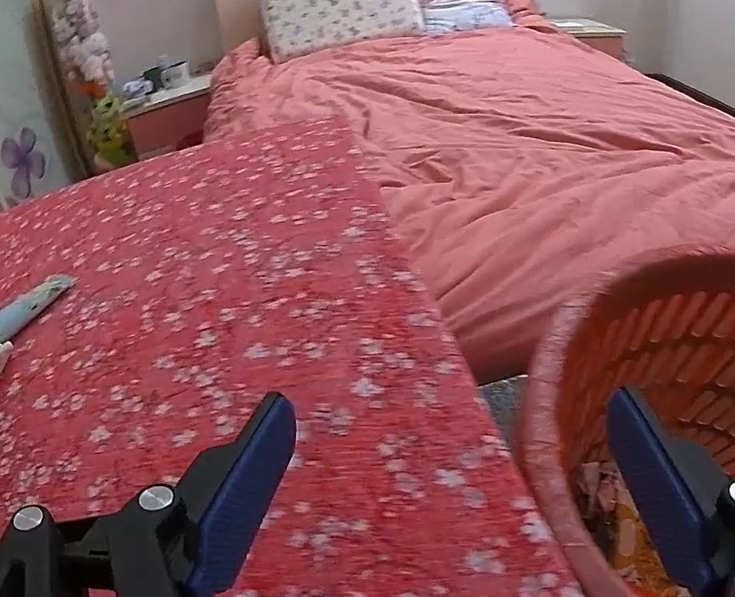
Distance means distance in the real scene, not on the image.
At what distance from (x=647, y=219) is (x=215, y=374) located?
2.225ft

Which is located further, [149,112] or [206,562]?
[149,112]

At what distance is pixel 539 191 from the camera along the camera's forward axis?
769mm

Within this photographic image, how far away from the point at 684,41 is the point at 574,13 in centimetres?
70.6

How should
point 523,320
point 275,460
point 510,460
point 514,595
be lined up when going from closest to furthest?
point 275,460 → point 514,595 → point 510,460 → point 523,320

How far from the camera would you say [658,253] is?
0.261m

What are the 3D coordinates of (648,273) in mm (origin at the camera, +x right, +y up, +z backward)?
(166, 14, -259)

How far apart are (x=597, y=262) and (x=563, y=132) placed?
1.560 ft

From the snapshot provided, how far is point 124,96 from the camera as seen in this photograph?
1754 millimetres

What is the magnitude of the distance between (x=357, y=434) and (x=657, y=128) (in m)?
1.060

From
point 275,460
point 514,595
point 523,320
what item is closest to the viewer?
point 275,460

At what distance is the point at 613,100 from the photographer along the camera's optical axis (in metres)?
1.086

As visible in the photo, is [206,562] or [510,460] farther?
[510,460]

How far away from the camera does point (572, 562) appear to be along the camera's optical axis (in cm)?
14.4

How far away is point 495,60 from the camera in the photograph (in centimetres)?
143.3

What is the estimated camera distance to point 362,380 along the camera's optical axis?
219 mm

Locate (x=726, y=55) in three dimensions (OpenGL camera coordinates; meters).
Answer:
(1.819, 1.271, -1.824)

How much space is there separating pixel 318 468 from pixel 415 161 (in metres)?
0.801

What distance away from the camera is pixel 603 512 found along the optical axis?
309 mm

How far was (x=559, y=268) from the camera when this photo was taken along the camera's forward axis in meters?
0.614

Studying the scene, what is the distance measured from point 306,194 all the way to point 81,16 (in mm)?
1969

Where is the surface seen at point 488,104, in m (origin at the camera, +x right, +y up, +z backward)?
(0.292, 0.483, -1.135)

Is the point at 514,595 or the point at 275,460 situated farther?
the point at 514,595
